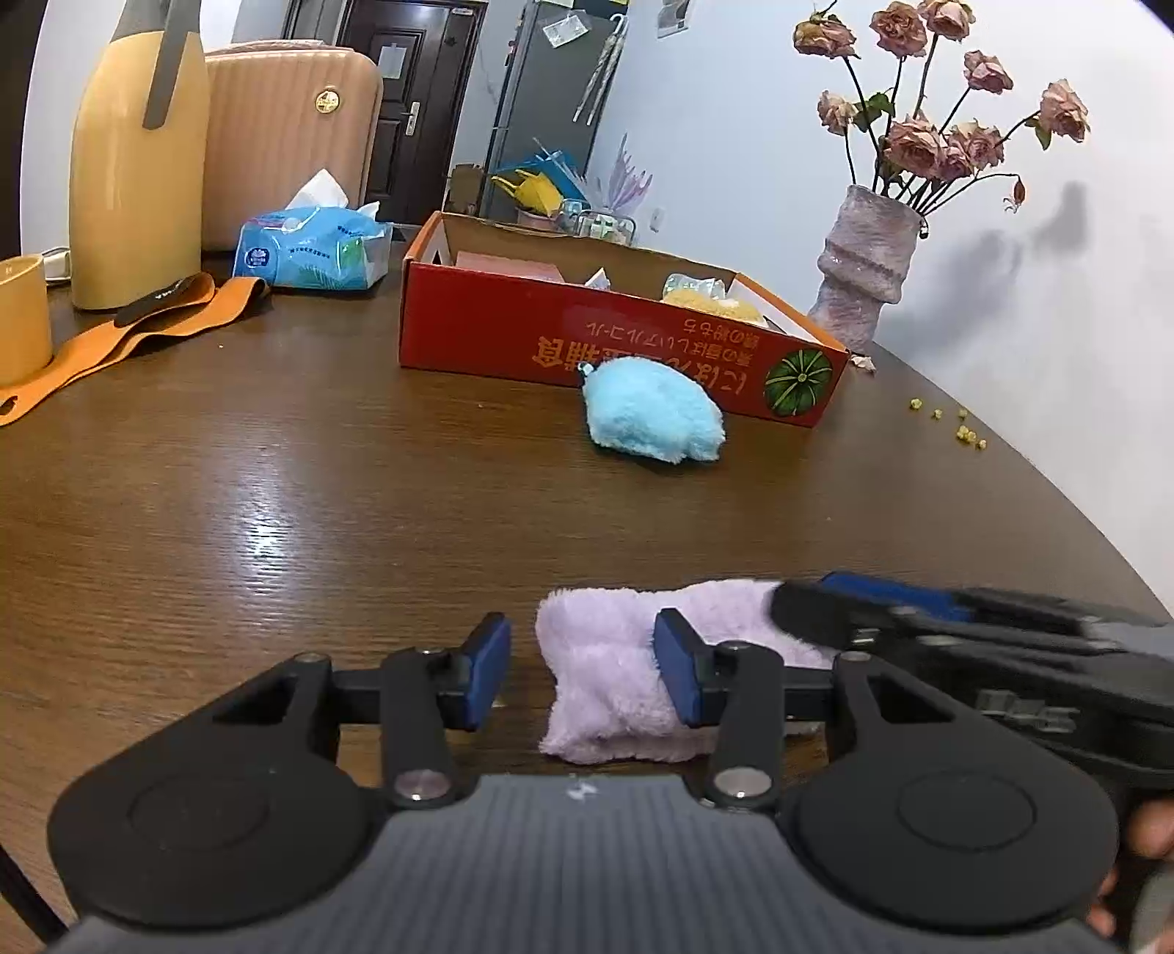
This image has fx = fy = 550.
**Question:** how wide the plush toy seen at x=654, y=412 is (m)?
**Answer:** 0.084

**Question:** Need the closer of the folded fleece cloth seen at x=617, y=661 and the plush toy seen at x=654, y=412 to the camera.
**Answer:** folded fleece cloth

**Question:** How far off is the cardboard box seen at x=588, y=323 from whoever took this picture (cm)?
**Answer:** 33.3

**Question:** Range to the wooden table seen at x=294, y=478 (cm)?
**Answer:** 22.4

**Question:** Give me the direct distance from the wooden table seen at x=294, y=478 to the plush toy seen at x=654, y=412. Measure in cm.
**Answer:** 18.5

